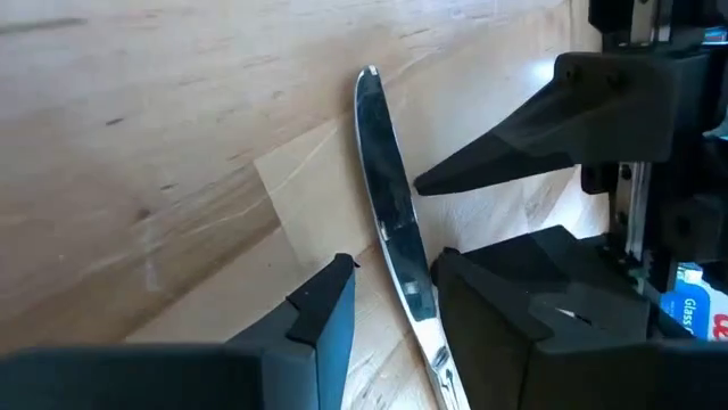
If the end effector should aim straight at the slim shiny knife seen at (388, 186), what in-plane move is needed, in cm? The planar move that aligns the end effector with the slim shiny knife seen at (388, 186) is 0.3 cm to the left and 2.0 cm up.
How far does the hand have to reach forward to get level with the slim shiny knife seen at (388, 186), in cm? Counting only the direction the gripper points, the slim shiny knife seen at (388, 186) is ahead of the jaw tips by 2.3 cm.
